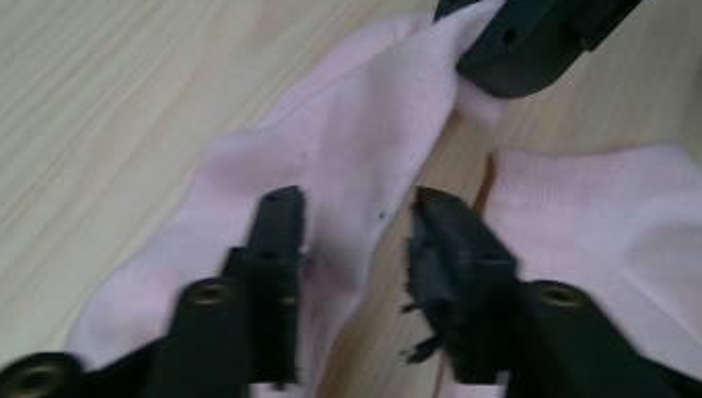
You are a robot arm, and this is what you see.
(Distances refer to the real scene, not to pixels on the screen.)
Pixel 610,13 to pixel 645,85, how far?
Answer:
About 114 millimetres.
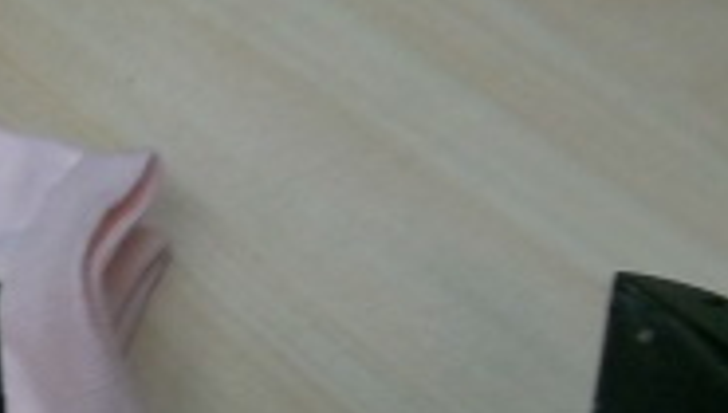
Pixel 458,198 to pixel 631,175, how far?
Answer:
About 37 millimetres.
